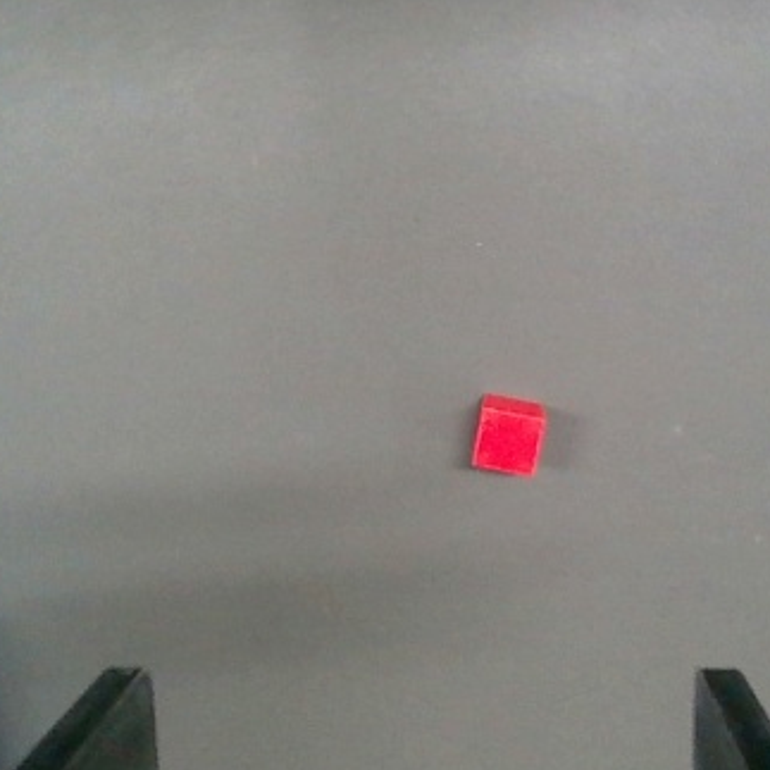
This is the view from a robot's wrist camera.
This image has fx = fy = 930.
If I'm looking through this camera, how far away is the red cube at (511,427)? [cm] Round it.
Maybe 53 cm.
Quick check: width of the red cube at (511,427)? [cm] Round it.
4 cm, roughly.
